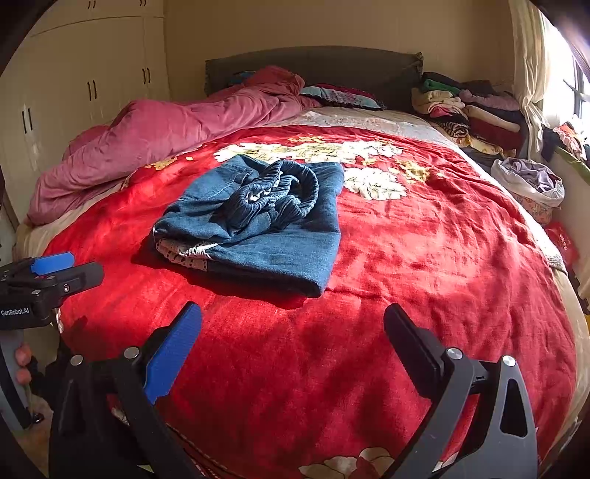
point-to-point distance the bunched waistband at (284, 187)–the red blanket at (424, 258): 0.165m.
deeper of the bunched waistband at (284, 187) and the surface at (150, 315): The bunched waistband at (284, 187).
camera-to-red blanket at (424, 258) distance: 0.204m.
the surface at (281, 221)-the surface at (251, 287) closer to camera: The surface at (251, 287).
